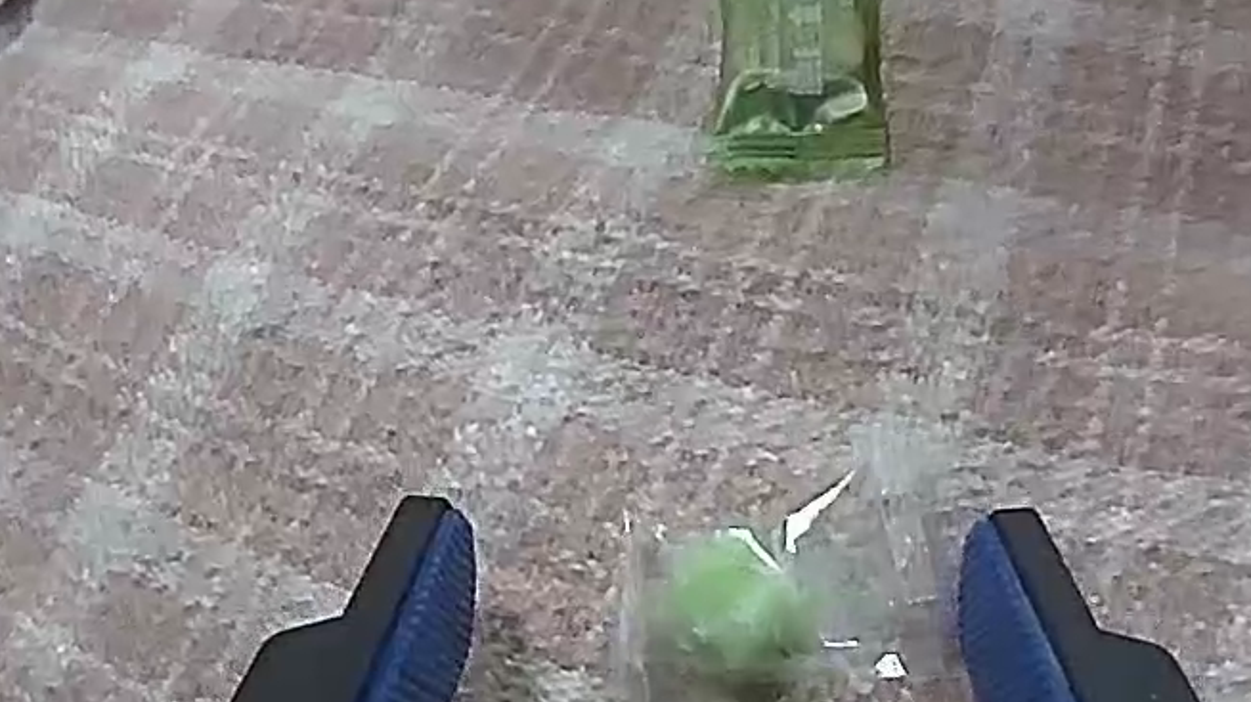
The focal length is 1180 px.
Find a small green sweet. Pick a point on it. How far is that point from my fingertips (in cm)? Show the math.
Where the fingertips would meet: pixel (712, 557), depth: about 12.9 cm
Small green sweet: pixel (735, 614), depth: about 12.6 cm
Forward = object depth - fingertip depth = 12.6 - 12.9 = -0.3 cm
Right of the fingertips: about 0.3 cm
Down from the fingertips: about 0.6 cm
Total distance = sqrt(forward^2 + right^2 + down^2) = sqrt((-0.3)^2 + 0.3^2 + 0.6^2) = 0.7 cm
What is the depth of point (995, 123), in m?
0.16
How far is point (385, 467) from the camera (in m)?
0.14
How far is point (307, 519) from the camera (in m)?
0.14
